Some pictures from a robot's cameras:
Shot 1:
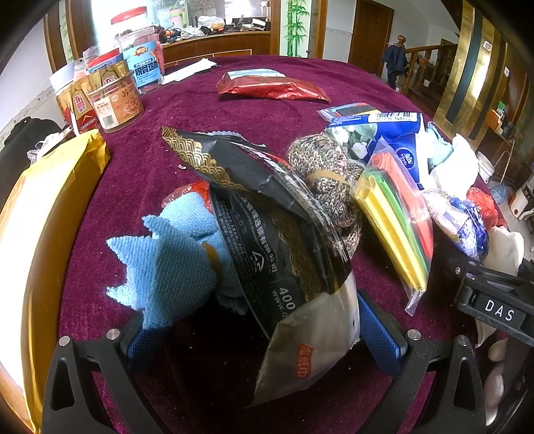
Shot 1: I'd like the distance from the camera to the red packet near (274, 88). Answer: About 25.2 cm.
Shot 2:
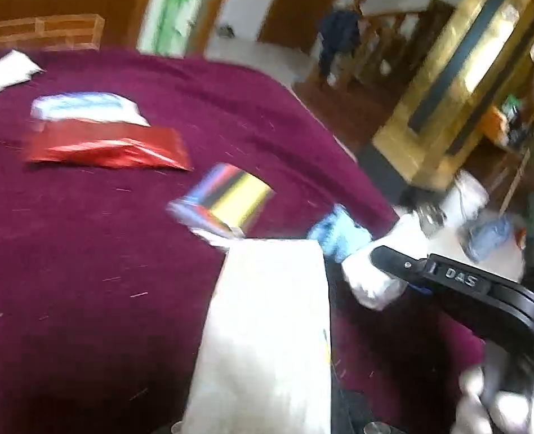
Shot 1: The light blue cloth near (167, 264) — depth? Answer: It's 7.4 cm away.
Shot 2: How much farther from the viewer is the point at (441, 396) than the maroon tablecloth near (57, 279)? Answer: 3.8 cm farther.
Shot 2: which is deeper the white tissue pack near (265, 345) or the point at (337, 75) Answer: The point at (337, 75).
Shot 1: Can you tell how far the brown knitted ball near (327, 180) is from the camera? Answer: The camera is 10.1 cm from the brown knitted ball near (327, 180).
